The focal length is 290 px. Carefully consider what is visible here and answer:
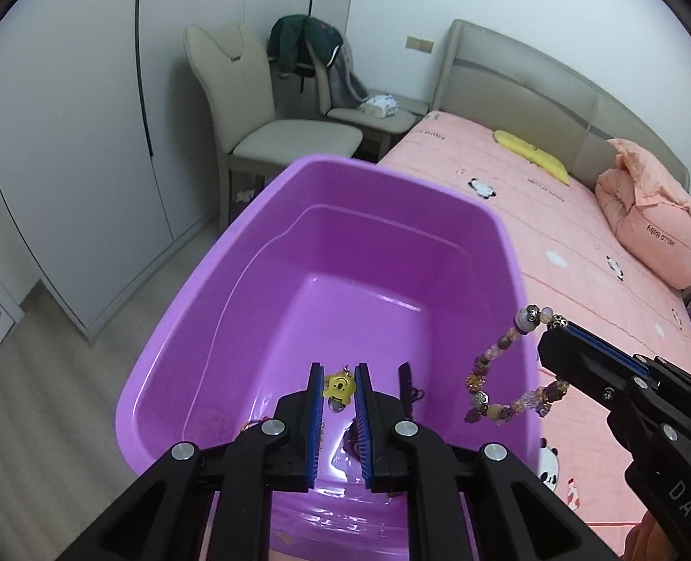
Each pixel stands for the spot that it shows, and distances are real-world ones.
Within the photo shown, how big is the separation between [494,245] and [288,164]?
2.262 feet

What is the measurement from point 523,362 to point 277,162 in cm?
83.2

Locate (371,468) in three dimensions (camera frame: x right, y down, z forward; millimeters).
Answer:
(7, 49, 65)

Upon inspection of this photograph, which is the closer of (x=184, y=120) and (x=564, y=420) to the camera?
(x=564, y=420)

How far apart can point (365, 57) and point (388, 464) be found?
2.166m

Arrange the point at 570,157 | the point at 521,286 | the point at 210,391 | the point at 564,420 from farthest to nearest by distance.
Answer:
the point at 570,157
the point at 564,420
the point at 521,286
the point at 210,391

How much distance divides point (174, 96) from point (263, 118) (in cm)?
35.9

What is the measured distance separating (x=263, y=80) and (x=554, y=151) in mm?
1580

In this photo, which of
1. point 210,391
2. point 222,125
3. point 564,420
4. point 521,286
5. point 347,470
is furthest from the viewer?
point 222,125

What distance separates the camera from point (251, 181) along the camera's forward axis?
106.2 cm

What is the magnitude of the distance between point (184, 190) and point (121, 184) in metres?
0.308

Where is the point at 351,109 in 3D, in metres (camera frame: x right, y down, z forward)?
(0.034, -0.819, 1.220)

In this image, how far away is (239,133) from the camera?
0.862 metres

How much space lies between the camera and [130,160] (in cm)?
69.2

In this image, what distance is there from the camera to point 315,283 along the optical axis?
1.428ft

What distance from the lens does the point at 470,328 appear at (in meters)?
0.291

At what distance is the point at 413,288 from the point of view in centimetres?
42.0

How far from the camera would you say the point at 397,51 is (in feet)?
4.760

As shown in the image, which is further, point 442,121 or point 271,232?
point 442,121

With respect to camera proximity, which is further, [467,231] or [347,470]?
[467,231]

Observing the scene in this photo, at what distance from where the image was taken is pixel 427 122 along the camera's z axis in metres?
1.207

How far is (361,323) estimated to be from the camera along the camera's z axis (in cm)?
40.1

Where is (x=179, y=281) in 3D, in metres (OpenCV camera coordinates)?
(-0.647, -0.005, 1.009)
